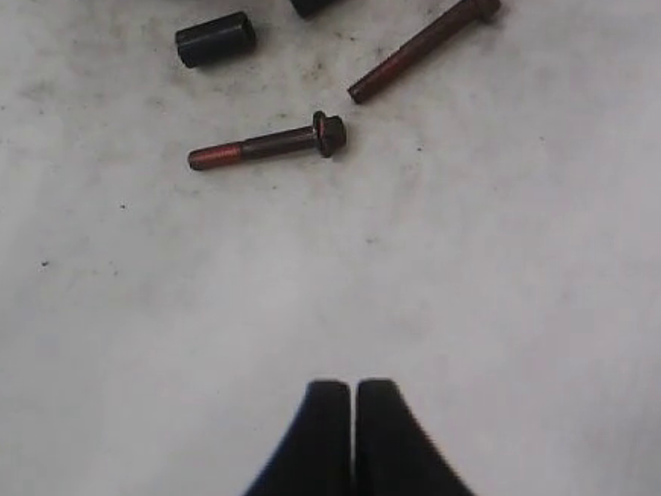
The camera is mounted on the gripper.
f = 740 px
How far does the spot at 487,178 lie from the point of view of this shot? Use cm. Number only.
Answer: 30.8
How far is the spot at 240,333 from the spot at 173,435? Use cm. Number only.
Answer: 5.2
So how far away from us is the spot at 491,484 in this picture? Use cm. Number only.
Answer: 28.7
Give an estimate of the distance between the spot at 487,178 and the spot at 491,484. Use cm. Number only.
Answer: 12.1
